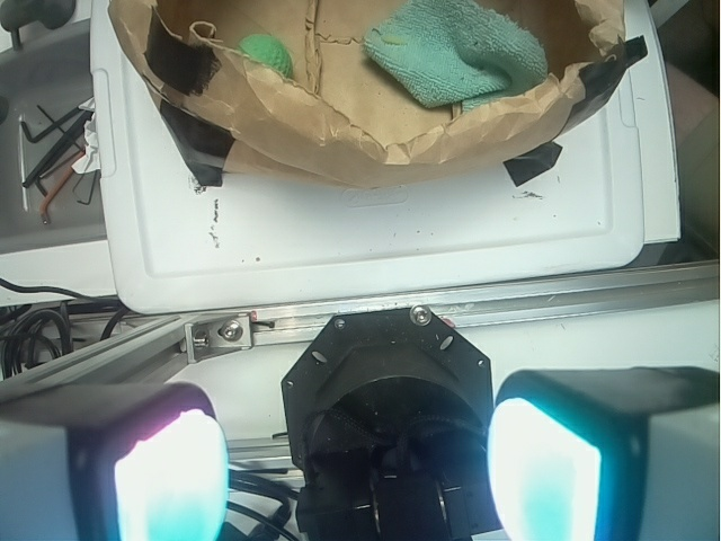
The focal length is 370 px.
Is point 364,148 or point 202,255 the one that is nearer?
point 364,148

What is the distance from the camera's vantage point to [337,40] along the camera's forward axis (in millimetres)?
245

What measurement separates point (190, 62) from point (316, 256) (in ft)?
0.501

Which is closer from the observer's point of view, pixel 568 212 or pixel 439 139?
pixel 439 139

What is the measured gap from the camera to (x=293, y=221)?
0.882ft

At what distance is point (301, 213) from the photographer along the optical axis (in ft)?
0.881

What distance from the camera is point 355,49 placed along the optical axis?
245 millimetres

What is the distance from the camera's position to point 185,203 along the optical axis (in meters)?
0.269

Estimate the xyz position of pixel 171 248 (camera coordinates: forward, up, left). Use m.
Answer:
(0.270, 0.020, 0.126)

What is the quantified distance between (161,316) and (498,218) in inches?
10.20

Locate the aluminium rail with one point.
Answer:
(473, 308)

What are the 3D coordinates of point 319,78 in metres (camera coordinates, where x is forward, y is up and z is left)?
(0.246, 0.133, 0.016)

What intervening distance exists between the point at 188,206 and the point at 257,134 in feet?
0.446

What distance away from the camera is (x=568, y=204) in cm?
26.6

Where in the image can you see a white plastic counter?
[394,241]

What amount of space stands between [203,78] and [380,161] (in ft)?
0.257

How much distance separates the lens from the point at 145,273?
0.891ft

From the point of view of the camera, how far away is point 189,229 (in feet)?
0.886

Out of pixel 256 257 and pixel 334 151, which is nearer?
pixel 334 151
